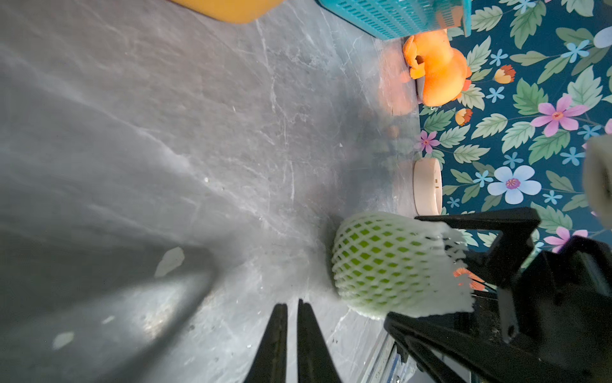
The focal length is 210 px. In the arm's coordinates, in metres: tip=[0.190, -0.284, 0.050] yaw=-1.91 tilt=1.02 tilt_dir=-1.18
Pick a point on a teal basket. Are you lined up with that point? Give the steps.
Teal basket: pixel (389, 19)
Spot straight below the gripper: (242, 295)
Error right in the image ~ 0.153 m
Error up in the image ~ 0.247 m
Image right, in the arm's axes = (cos(yaw), sin(yaw)) = (cos(-1.91), sin(-1.91)) = (-0.333, -0.943)
Image up, in the arm's axes = (-sin(yaw), cos(yaw)) = (0.943, -0.333)
Move = error right * image right + error up * image up = 0.153 * (-0.333, -0.943) + 0.247 * (0.943, -0.333) = (0.182, -0.227) m
Target = tip + move = (0.190, -0.284) + (0.182, -0.227) = (0.372, -0.511) m
Length of the move = sqrt(0.182**2 + (-0.227)**2) = 0.291 m
Lined up (within 0.02 m)? 0.291 >= 0.02, so no
